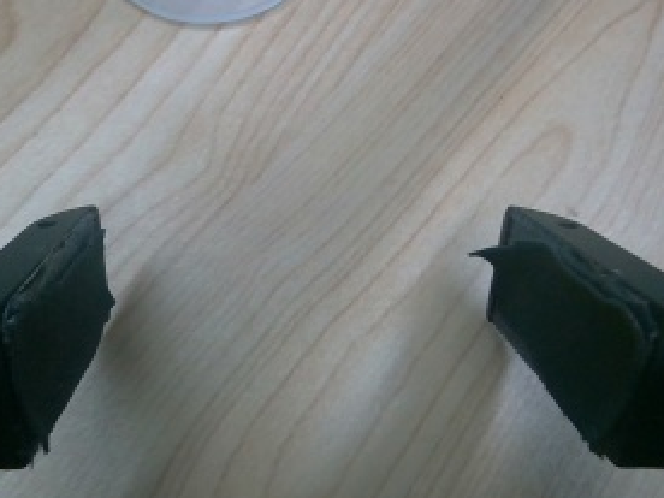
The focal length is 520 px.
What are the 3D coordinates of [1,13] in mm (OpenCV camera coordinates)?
(-84, -61, 122)

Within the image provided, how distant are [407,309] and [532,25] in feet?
0.265

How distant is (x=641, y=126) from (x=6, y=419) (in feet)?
0.461

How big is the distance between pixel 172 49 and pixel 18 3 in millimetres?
44

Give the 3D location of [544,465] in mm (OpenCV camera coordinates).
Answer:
(39, 41, 104)

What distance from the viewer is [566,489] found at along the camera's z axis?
10.3cm

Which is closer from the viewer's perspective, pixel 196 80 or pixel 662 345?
pixel 662 345

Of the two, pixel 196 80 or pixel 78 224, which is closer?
pixel 78 224

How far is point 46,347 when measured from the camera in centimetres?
6.8

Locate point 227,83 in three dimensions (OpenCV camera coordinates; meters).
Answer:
(-0.025, -0.040, 0.122)

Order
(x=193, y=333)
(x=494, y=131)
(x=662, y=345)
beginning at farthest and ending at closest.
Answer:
(x=494, y=131), (x=193, y=333), (x=662, y=345)

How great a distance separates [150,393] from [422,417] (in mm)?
53

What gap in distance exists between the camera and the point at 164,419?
0.097 m

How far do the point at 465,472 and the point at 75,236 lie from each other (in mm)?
82

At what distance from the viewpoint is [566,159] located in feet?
0.411

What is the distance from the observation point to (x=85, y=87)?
118 millimetres

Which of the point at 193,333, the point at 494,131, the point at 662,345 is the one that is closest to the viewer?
the point at 662,345

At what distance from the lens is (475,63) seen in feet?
0.431

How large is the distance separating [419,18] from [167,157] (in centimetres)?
7.2

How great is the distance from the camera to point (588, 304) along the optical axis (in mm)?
77

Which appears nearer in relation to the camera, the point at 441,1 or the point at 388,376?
the point at 388,376

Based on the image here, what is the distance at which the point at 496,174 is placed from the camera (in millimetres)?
122

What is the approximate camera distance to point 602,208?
0.400 feet
